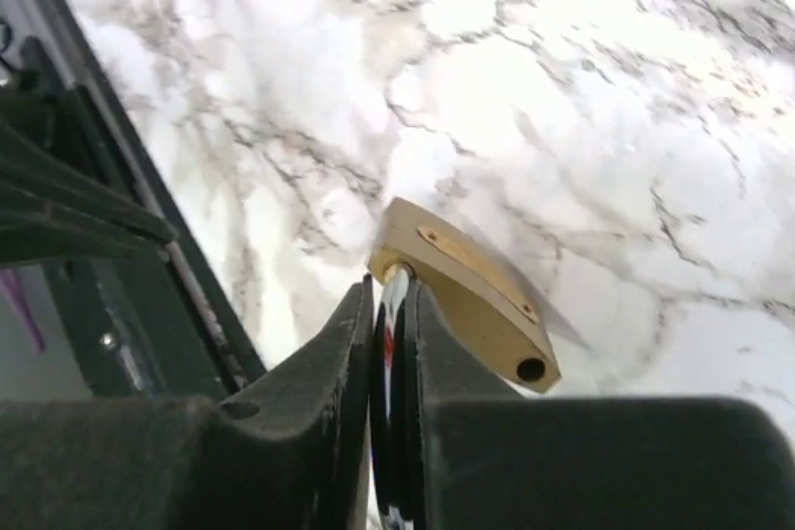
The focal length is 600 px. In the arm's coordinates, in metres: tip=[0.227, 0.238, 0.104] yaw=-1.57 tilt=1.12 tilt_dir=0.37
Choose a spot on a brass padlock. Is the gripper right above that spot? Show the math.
Brass padlock: pixel (495, 320)
Spot straight below the gripper: (456, 298)
Offset right in the picture ≈ 0.009 m
Offset up in the picture ≈ -0.006 m
Picture right, in the arm's axes = (cos(yaw), sin(yaw)) = (cos(-1.57), sin(-1.57)) = (0.001, -1.000)
Picture up, in the arm's axes = (-sin(yaw), cos(yaw)) = (1.000, 0.001)
Move = offset right · picture right + offset up · picture up = 0.009 · (0.001, -1.000) + (-0.006) · (1.000, 0.001) = (-0.006, -0.009) m
Target = tip + move = (0.227, 0.238) + (-0.006, -0.009) = (0.221, 0.229) m
Length of the move = √((-0.006)² + (-0.009)²) = 0.011 m
Lined up (within 0.02 m)? 0.011 < 0.02, so yes
